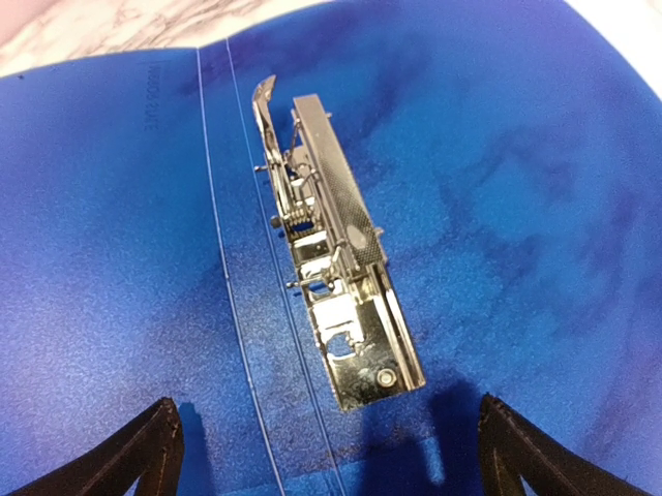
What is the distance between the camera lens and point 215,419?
104 millimetres

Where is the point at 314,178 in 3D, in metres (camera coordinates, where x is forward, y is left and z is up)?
(0.116, 0.004, 0.021)

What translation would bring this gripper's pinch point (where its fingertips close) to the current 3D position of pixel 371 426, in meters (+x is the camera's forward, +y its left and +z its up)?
(0.007, -0.013, -0.005)

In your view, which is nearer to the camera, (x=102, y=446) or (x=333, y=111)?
(x=102, y=446)

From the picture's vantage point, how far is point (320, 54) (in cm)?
16.8

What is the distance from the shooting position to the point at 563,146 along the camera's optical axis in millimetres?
135

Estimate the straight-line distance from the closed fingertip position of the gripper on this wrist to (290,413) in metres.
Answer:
0.02

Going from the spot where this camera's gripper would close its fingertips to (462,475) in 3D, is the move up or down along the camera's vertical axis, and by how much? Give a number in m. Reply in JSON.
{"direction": "down", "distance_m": 0.022}

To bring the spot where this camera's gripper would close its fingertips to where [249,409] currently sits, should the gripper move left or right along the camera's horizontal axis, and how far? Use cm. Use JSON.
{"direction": "left", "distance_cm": 2.6}

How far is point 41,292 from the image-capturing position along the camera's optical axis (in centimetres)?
12.7

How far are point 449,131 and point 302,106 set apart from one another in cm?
6.5

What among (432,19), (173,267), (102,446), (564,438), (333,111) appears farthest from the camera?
(432,19)

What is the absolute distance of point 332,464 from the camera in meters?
0.10

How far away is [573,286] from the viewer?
0.11 m

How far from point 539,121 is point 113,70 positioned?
25.6cm

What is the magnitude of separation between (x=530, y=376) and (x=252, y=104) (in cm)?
15.5

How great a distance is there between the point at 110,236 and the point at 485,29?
231 millimetres

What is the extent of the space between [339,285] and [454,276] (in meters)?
0.04

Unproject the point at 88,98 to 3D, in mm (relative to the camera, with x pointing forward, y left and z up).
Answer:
(179, 155, 93)

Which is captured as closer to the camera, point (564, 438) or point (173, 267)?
point (564, 438)

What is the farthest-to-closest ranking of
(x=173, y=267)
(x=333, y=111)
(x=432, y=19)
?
(x=432, y=19) → (x=333, y=111) → (x=173, y=267)

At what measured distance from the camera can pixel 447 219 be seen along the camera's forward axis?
125 mm

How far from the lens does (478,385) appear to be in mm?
101

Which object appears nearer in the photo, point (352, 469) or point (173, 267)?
point (352, 469)

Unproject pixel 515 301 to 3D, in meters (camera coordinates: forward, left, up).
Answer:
(0.111, -0.066, -0.021)

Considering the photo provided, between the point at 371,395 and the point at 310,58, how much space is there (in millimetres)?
160

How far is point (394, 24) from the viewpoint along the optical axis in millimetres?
176
